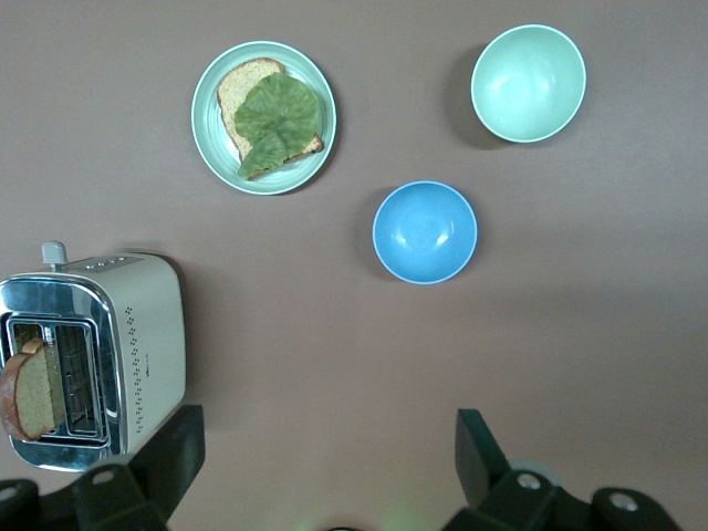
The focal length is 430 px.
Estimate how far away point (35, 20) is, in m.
0.594
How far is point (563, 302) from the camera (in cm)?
61.5
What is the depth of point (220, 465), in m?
0.712
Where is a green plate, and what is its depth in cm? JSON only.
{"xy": [219, 154], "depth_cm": 59.8}
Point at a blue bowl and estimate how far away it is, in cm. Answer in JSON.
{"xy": [424, 231], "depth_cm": 60.2}
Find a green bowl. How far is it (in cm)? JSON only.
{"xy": [529, 72], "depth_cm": 54.8}
